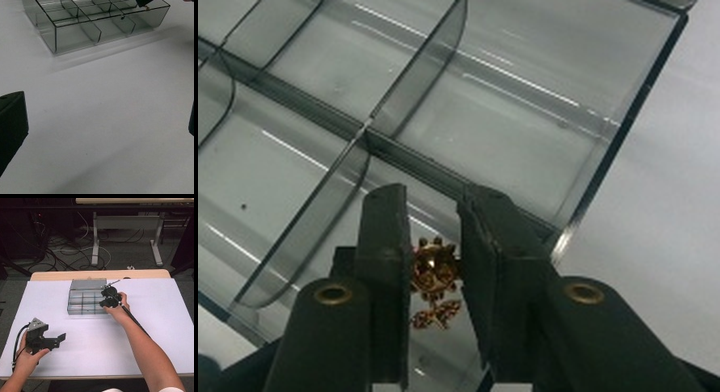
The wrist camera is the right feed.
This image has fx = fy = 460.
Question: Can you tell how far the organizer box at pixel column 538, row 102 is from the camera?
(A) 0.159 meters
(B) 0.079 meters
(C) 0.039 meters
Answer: (A)

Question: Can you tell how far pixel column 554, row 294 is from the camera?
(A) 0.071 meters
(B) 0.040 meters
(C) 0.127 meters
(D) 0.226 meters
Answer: (A)

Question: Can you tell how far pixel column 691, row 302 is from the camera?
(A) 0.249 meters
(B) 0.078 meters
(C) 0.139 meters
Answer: (C)

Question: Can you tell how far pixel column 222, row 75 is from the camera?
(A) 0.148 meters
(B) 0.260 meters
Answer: (A)

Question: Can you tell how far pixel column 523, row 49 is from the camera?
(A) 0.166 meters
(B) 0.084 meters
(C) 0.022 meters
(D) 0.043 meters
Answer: (A)

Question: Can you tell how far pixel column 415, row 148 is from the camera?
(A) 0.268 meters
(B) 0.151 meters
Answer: (B)

